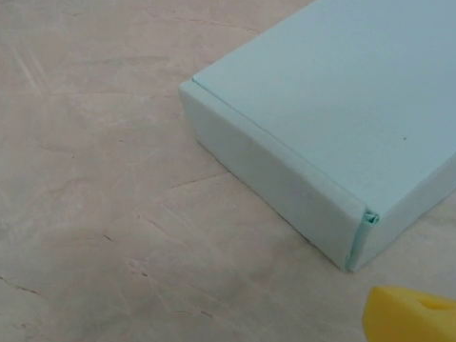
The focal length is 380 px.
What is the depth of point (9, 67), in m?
0.295
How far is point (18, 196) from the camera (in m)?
0.208
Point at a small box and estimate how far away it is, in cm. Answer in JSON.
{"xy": [344, 113], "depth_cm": 14.5}
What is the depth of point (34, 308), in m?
0.166
